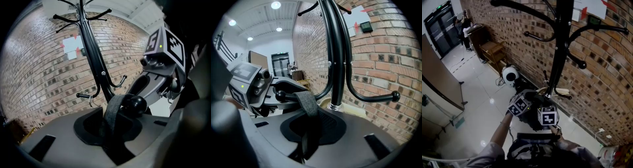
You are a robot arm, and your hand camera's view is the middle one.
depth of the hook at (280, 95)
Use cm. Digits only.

7.6

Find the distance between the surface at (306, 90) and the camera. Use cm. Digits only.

14.1

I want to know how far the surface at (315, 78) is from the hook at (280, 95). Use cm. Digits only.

105.4

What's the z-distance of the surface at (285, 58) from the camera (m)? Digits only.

4.189

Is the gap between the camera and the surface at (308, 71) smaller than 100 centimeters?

nope

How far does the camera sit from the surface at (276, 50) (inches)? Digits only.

138.1

